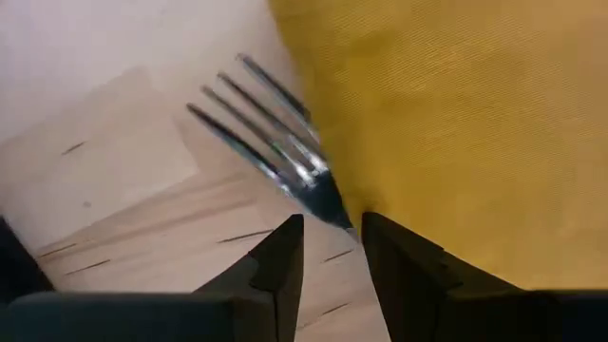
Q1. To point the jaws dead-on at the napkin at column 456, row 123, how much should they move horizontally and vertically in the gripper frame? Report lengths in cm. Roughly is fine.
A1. right: 4 cm, up: 4 cm

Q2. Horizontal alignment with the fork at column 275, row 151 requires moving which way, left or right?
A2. left

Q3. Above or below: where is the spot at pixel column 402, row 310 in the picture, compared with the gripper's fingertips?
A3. below

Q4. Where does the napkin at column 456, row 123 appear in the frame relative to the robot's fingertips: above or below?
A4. above

